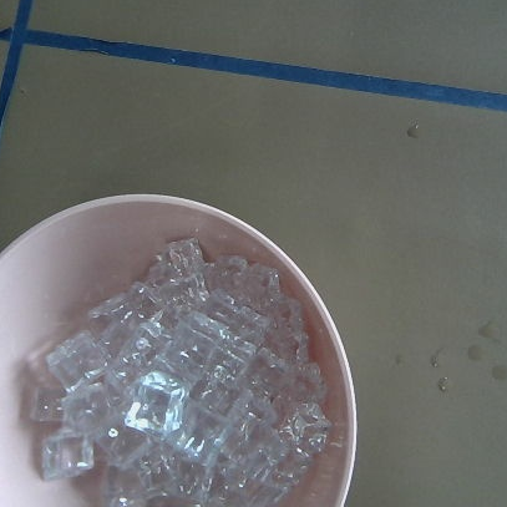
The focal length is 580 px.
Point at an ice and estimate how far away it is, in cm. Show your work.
Position in the image: (67, 451)
Edge pixels: (42, 455), (92, 455)
Size in pixels = 92 − 42 = 50 px
Physical size ≈ 2.8 cm
Distance = focal length × physical size ÷ size in pixels = 580 × 2.8 ÷ 50 = 32.5 cm
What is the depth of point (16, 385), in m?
0.318
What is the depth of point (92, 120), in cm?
38.0
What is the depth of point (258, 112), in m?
0.365
